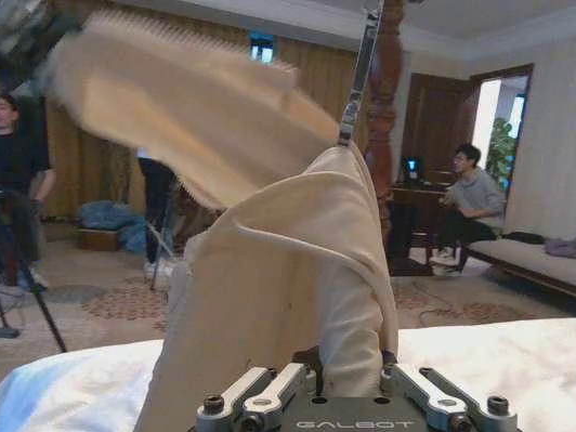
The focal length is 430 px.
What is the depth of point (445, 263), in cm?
407.8
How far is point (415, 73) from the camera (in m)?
4.82
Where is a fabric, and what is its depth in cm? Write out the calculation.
Pixel: (474, 194)
Edge pixels: (459, 179), (502, 215)
Span in the image = √((502 - 459)² + (215 - 179)²) = 56 px
Physical span ≈ 50.4 cm
Distance = focal length × physical span / span in the image = 430 × 50.4 / 56 = 387.0 cm
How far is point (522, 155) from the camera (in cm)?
436.0
